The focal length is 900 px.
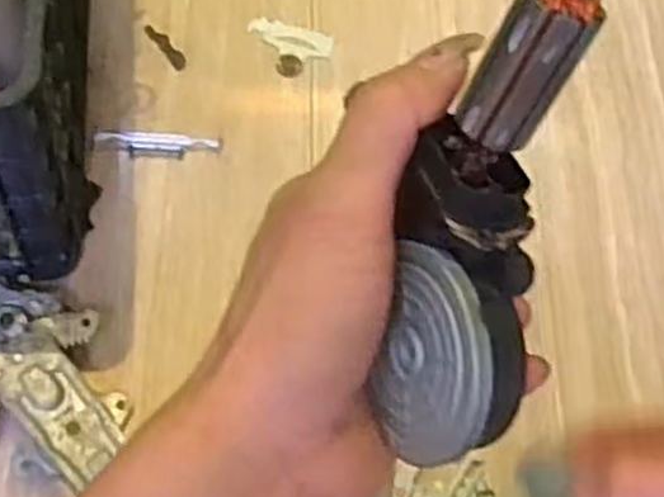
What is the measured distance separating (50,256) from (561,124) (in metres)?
0.529

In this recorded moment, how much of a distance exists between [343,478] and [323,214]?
76mm

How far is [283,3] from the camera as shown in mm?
988

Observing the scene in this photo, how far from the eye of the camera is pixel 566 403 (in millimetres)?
838

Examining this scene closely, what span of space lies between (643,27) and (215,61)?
479mm

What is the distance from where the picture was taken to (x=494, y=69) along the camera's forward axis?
23.1 cm

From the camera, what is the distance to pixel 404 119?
246mm

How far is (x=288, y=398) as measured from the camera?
23.8 centimetres

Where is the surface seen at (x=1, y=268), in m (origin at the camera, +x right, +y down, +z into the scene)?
(-0.291, 0.018, 0.769)

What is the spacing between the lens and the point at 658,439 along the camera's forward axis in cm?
41.6

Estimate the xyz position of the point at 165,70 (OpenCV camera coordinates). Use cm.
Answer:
(-17.5, -18.8, 92.1)

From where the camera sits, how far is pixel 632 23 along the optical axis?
1023mm

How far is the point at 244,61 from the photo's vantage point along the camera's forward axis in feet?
3.078

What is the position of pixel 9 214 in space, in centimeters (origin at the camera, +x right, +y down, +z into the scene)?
(-26.1, -2.7, 70.3)

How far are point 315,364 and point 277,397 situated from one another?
1.3 cm

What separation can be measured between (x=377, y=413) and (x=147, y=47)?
2.430 feet

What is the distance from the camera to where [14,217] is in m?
0.704
